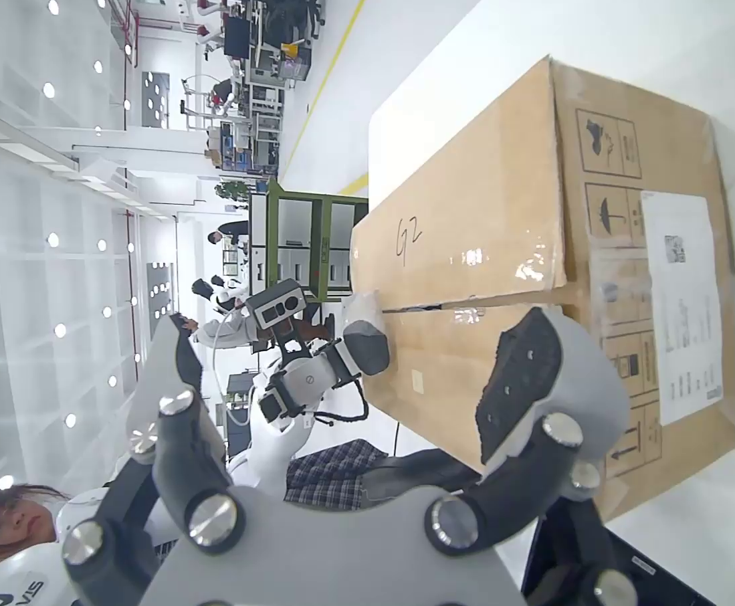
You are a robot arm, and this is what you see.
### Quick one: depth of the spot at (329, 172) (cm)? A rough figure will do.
The spot at (329, 172) sits about 328 centimeters away.

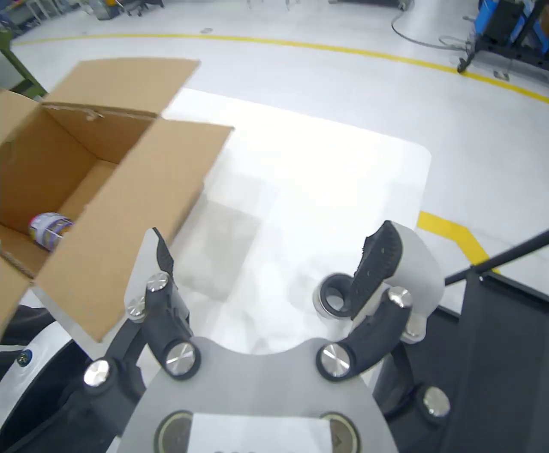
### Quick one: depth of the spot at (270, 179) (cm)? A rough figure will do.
The spot at (270, 179) sits about 40 centimeters away.

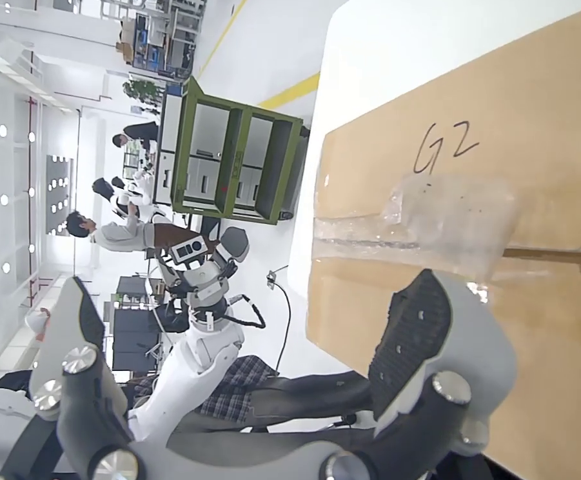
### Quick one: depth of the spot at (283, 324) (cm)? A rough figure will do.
The spot at (283, 324) sits about 201 centimeters away.

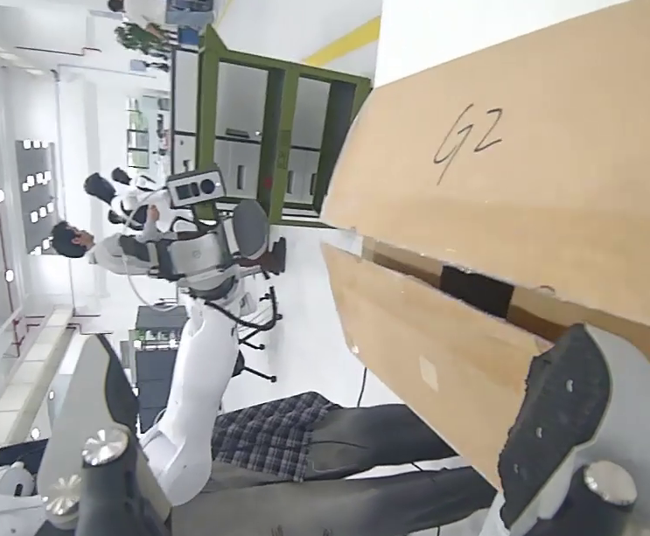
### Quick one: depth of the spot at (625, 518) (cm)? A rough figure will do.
The spot at (625, 518) sits about 6 centimeters away.

